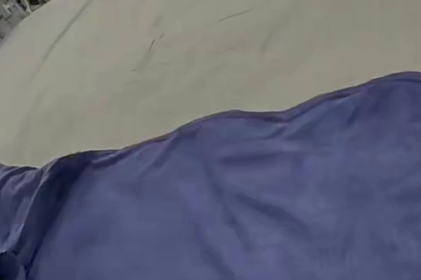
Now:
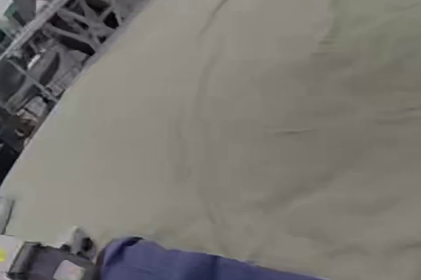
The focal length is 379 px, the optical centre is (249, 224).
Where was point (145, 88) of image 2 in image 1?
out of view
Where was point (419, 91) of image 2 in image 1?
[224, 105]
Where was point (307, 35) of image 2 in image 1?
[124, 62]
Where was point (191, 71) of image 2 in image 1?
[19, 117]
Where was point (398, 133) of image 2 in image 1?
[197, 156]
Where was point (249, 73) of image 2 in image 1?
[66, 111]
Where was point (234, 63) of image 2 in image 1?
[55, 103]
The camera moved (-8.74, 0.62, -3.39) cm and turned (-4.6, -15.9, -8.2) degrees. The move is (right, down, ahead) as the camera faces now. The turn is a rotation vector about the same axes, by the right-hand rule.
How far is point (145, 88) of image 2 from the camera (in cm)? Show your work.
In image 1: out of view, so can't triangulate
Estimated depth ≈ 72.0 cm
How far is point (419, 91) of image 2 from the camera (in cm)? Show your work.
In image 1: (224, 105)
Lens distortion: too large to triangulate
Estimated depth ≈ 33.9 cm
